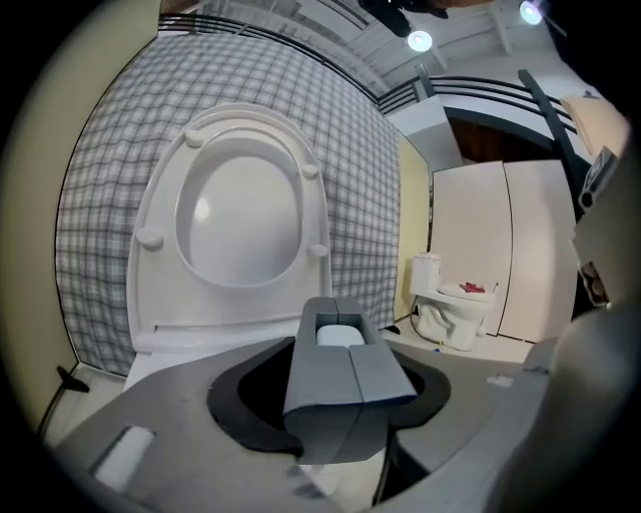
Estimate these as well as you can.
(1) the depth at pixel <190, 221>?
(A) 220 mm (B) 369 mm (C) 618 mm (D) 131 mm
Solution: A
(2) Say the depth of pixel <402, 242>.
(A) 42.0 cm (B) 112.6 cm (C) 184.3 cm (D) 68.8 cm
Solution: B
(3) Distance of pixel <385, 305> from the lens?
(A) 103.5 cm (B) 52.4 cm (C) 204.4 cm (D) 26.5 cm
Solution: A
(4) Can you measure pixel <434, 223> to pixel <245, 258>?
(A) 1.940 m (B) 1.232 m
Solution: A
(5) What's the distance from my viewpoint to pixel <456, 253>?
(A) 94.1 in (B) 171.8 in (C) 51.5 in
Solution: C
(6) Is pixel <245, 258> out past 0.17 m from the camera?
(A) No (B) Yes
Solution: B
